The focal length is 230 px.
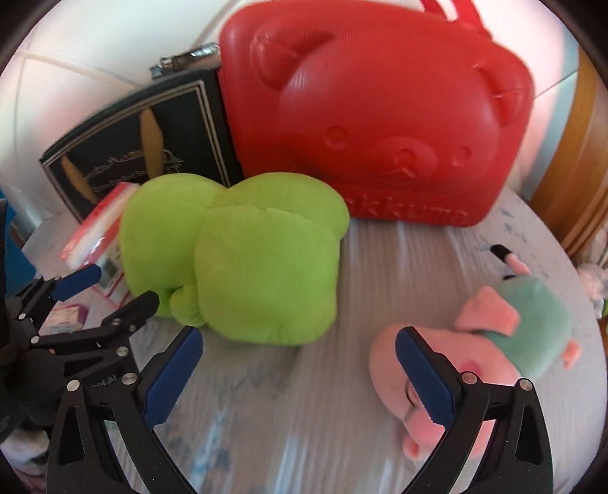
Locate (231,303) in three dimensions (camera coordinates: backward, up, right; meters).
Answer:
(-0.133, -0.026, -0.040)

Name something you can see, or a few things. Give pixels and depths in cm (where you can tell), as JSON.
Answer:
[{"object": "small box", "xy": [64, 315]}, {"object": "pink pig plush", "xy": [490, 353], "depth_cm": 9.7}, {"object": "red bear-face case", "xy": [376, 125], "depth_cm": 13.6}]

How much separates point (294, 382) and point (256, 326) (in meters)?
0.061

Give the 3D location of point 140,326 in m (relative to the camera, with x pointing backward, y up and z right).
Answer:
(-0.121, -0.044, -0.103)

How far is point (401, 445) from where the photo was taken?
121mm

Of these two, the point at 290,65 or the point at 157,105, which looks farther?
the point at 157,105

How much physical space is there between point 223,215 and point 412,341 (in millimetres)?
123

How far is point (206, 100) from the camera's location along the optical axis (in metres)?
0.157

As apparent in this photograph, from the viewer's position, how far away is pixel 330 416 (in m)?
0.142

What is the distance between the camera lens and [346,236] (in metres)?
0.235

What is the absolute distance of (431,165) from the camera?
0.492 ft

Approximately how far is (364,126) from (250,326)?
15.2 centimetres

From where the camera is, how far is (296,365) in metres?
0.167

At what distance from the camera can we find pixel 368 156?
0.156 m

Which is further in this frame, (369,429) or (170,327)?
(170,327)

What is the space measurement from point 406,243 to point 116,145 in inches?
12.67

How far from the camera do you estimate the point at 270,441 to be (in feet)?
0.435

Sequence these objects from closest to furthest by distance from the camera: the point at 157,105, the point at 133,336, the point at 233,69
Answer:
1. the point at 233,69
2. the point at 157,105
3. the point at 133,336
